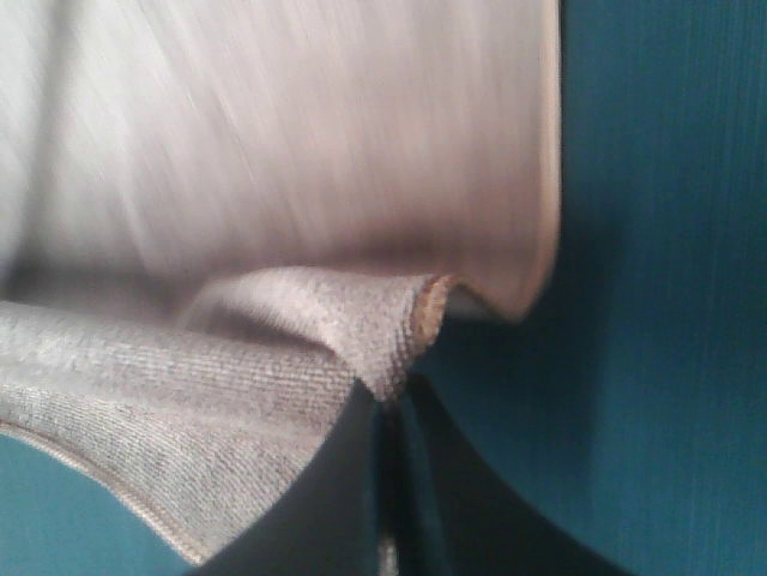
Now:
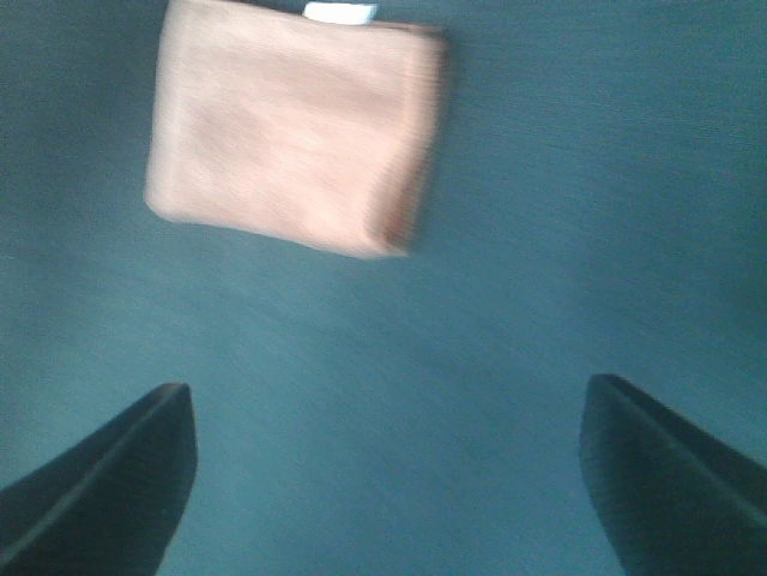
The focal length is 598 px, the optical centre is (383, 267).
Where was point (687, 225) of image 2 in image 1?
out of view
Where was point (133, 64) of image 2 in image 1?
out of view
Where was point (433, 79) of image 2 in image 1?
out of view
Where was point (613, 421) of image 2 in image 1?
on the gripper
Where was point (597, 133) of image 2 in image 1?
out of view
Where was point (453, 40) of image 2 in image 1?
out of view
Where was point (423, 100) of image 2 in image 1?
out of view
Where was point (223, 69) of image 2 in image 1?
out of view
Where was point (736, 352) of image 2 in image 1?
out of view
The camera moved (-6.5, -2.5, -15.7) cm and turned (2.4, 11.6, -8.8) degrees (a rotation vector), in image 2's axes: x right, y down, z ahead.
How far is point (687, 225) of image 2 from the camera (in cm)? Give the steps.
Match in image 1: out of view, so can't triangulate
Depth ≈ 31.6 cm
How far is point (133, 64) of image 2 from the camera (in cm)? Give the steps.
Match in image 1: out of view, so can't triangulate
Depth ≈ 41.4 cm
